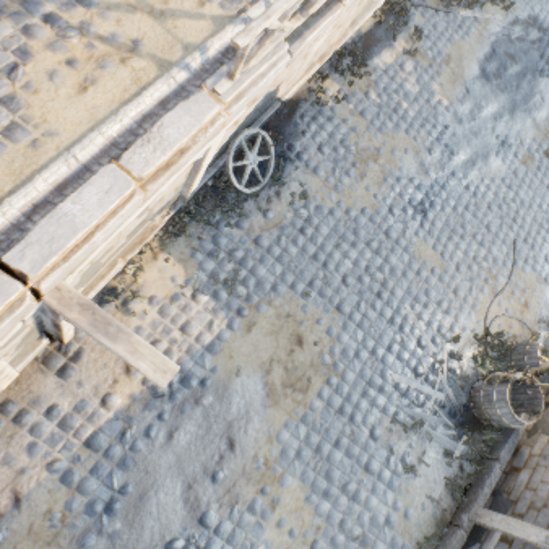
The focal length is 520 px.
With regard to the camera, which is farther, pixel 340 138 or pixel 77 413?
pixel 340 138

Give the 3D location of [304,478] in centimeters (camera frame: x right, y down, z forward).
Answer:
(59, 331, 907)

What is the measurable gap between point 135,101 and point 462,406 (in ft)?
26.9

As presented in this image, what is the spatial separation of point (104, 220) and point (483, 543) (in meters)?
8.04

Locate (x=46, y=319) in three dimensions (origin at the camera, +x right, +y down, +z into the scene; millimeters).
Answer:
(-2678, 483, 7044)

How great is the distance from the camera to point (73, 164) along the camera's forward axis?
5757mm

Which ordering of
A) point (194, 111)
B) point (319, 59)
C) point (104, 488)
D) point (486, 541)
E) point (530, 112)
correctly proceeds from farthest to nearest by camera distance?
point (530, 112), point (319, 59), point (486, 541), point (104, 488), point (194, 111)

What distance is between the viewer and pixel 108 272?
8.57 m

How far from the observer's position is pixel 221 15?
678 cm

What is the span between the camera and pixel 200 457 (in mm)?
8698

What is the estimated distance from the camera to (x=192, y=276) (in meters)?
9.28

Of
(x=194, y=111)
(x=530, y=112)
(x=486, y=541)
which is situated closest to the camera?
(x=194, y=111)

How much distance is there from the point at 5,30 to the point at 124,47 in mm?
1147

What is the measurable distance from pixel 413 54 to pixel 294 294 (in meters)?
6.97

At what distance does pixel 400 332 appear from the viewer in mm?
10245

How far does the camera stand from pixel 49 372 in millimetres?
8376

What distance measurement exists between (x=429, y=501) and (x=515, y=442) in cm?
210

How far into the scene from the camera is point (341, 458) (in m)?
9.33

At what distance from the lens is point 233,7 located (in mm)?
6868

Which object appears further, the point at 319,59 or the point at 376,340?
the point at 319,59

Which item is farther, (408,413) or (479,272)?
(479,272)

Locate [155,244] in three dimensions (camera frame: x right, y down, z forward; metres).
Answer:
(-1.87, -0.55, 9.04)

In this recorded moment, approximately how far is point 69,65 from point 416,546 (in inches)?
360
